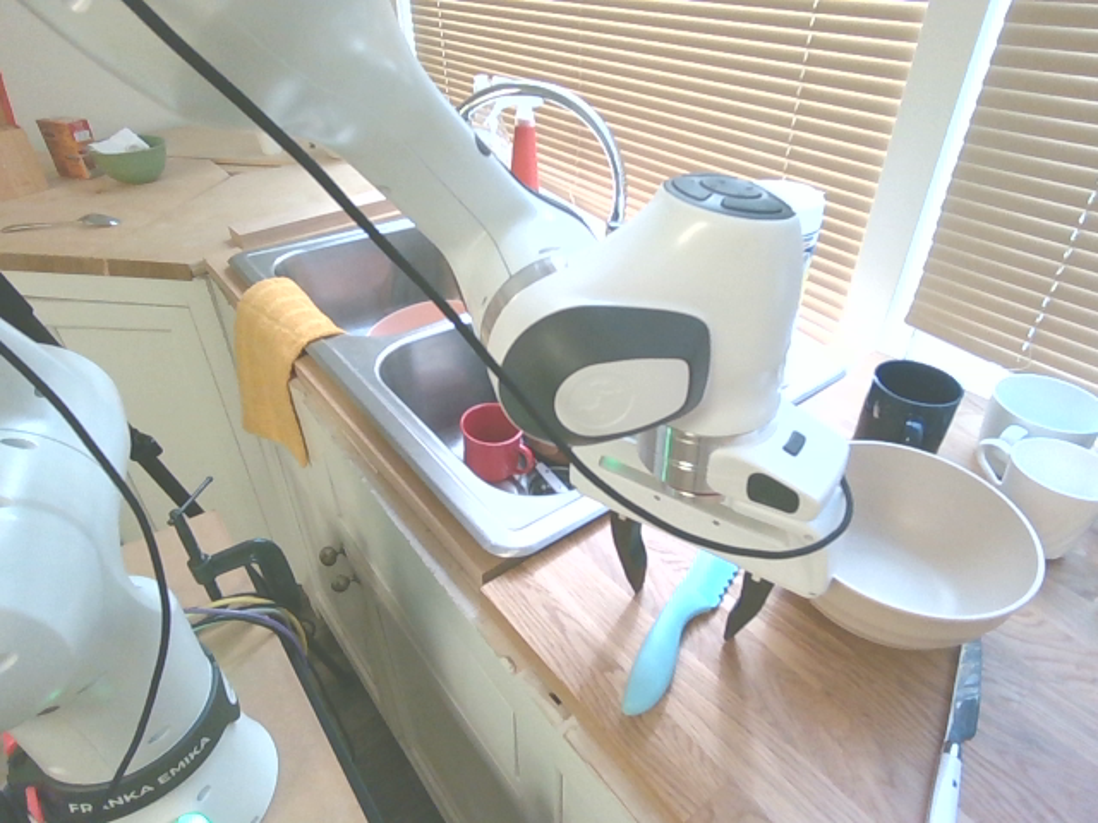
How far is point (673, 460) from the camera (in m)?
0.412
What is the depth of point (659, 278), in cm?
33.0
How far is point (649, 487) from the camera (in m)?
0.477
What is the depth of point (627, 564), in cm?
55.2
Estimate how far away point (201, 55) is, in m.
0.219
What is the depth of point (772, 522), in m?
0.427
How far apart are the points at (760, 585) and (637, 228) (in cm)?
27.0
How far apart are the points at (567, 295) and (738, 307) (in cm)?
8.7
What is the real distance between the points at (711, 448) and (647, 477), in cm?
8.9
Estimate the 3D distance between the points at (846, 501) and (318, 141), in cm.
36.2
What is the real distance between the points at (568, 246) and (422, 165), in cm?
9.0
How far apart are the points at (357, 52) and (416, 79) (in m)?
0.080
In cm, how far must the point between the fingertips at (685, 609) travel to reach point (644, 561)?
5.2
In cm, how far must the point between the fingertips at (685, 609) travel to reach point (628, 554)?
6.8
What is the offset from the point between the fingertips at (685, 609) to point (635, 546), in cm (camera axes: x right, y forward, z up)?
-4.4, -2.2, 5.6
